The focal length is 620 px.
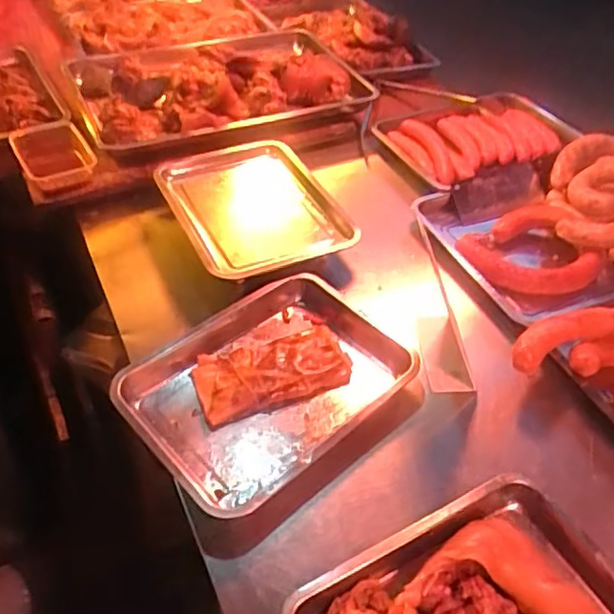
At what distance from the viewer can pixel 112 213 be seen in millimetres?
1135

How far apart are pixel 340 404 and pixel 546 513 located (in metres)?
0.279

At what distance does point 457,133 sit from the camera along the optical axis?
143.5 centimetres

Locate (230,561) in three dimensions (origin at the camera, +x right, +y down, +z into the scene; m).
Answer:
(-0.083, 0.275, 0.670)

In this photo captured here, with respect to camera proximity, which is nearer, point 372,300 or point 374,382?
point 374,382

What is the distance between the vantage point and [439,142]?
138.6cm

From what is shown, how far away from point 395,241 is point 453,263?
185 millimetres

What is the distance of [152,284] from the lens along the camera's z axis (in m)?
1.016

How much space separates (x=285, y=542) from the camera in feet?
2.255

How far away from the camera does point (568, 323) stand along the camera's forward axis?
0.866 m

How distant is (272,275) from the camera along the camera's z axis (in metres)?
0.958

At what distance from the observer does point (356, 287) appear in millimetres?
1010

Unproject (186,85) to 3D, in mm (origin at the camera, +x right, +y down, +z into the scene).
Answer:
(-261, -479, 1337)

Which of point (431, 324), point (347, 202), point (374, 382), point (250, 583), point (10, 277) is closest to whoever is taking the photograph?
point (250, 583)

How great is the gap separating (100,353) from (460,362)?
0.607 m

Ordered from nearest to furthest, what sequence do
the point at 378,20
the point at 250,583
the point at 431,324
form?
the point at 250,583 → the point at 431,324 → the point at 378,20

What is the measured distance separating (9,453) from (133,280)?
2.047 ft

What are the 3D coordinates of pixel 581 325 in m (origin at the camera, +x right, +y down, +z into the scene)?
(0.384, 0.026, 0.867)

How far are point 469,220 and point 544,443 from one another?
510mm

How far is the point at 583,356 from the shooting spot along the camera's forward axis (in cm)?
82.6

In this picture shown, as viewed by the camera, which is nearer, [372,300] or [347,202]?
[372,300]

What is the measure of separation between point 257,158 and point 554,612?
0.955m
